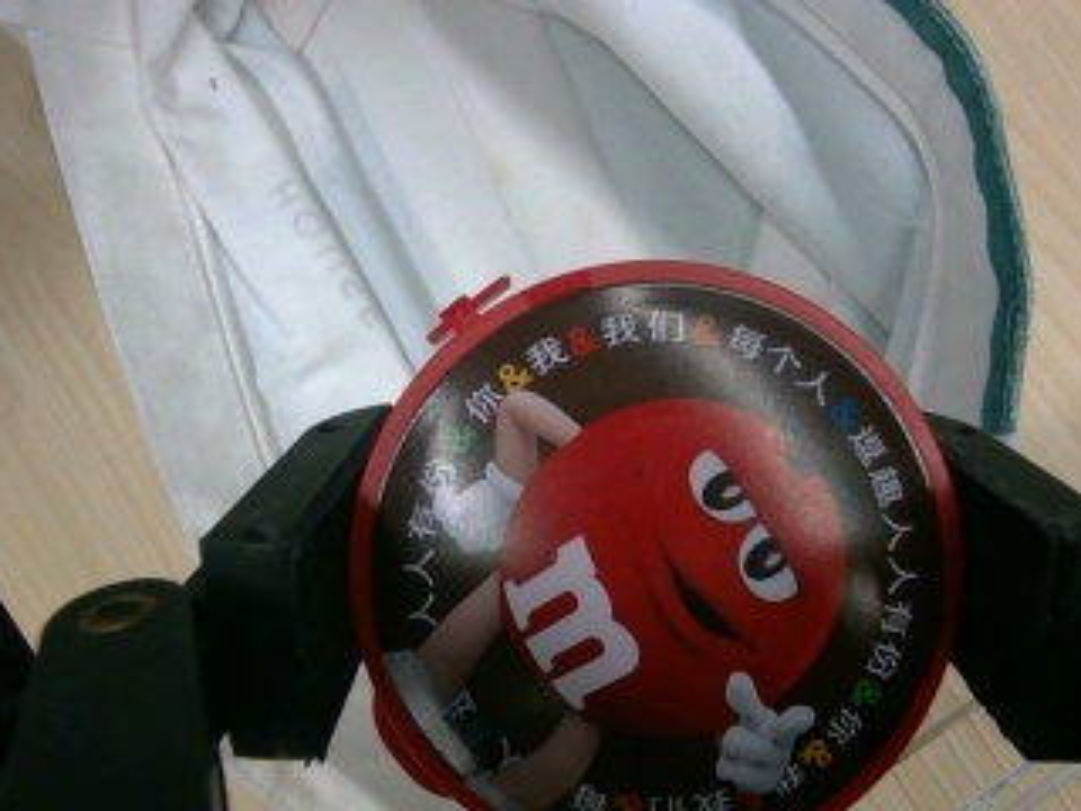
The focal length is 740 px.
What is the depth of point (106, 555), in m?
0.239
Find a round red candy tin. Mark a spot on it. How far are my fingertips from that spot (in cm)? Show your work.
Where the fingertips would meet: pixel (631, 448), depth: about 11.2 cm
Round red candy tin: pixel (657, 552), depth: about 7.4 cm
Ahead = object depth - fingertip depth = 7.4 - 11.2 = -3.8 cm
Right of the fingertips: about 0.0 cm
Down from the fingertips: about 0.8 cm
Straight-line distance = sqrt(ahead^2 + right^2 + down^2) = sqrt((-3.8)^2 + 0.0^2 + 0.8^2) = 3.9 cm
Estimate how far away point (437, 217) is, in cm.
24.2
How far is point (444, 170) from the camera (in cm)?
24.3
